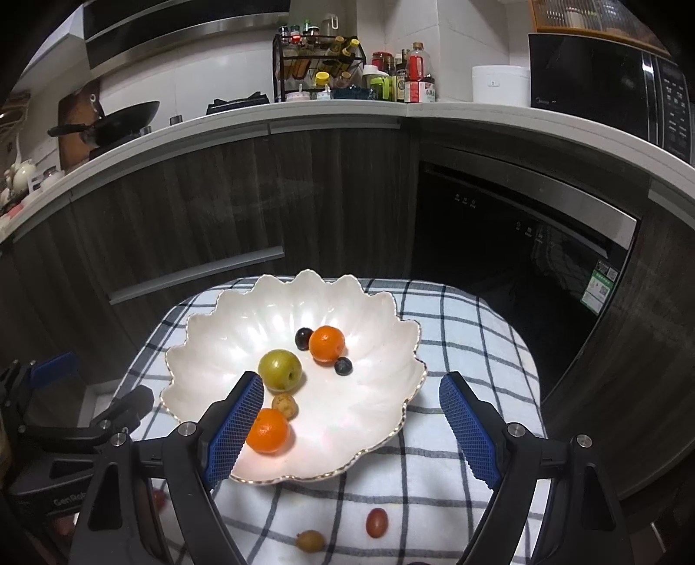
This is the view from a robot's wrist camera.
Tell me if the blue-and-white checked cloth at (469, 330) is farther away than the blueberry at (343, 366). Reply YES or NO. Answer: YES
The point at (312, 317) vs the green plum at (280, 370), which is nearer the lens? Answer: green plum at (280, 370)
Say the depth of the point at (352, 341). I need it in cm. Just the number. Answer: 34.7
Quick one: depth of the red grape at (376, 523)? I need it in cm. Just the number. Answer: 16.6
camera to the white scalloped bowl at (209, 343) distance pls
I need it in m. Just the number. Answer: 0.310
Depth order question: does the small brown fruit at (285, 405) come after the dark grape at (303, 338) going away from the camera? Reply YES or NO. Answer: NO
